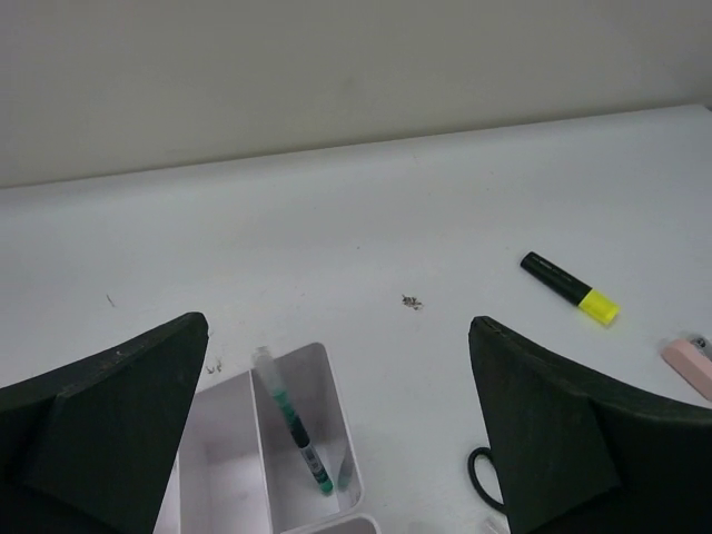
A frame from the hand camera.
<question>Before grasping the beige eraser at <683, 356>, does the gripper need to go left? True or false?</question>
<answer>false</answer>
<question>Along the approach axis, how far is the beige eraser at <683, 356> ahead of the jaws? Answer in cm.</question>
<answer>approx. 11.2cm</answer>
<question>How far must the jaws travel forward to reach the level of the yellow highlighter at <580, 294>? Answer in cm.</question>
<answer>approx. 18.2cm</answer>
